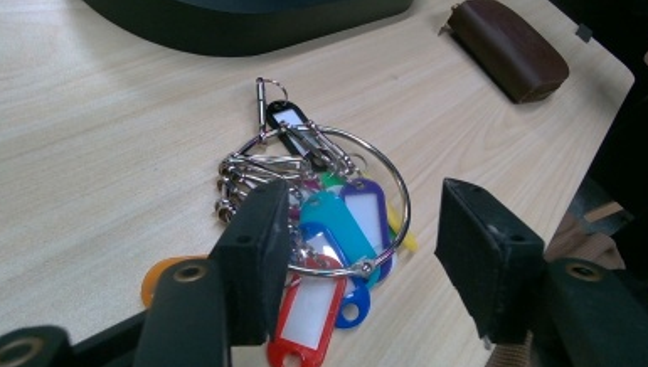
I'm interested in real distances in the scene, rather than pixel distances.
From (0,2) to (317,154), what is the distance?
0.164 metres

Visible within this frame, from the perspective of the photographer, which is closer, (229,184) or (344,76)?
(229,184)

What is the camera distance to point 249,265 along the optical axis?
0.072 metres

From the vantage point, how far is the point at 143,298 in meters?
0.129

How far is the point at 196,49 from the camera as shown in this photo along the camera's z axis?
19.9 centimetres

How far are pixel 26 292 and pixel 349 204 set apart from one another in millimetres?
121

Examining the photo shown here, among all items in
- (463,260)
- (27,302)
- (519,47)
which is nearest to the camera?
(463,260)

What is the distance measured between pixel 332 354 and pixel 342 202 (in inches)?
2.48

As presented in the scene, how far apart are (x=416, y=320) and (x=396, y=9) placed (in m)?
0.247

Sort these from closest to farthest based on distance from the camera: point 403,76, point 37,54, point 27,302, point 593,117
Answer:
1. point 27,302
2. point 37,54
3. point 403,76
4. point 593,117

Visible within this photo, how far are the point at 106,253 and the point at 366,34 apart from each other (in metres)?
0.227

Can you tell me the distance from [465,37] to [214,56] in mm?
219

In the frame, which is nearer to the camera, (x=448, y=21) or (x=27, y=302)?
(x=27, y=302)

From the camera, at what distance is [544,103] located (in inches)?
12.82

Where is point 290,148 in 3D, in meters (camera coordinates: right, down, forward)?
(-0.017, -0.018, 0.189)

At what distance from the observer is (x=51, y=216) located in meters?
0.134

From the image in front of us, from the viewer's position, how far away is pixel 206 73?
0.197 m

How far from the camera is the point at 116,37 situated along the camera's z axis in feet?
0.615

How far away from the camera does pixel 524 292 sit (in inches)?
2.79

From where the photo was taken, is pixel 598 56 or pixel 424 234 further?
pixel 598 56

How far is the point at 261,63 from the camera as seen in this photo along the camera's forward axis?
0.217 meters

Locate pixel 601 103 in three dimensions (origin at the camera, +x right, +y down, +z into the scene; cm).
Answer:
(28.9, -8.3, 37.2)

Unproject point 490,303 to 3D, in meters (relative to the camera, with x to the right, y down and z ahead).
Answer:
(0.034, 0.025, 0.074)
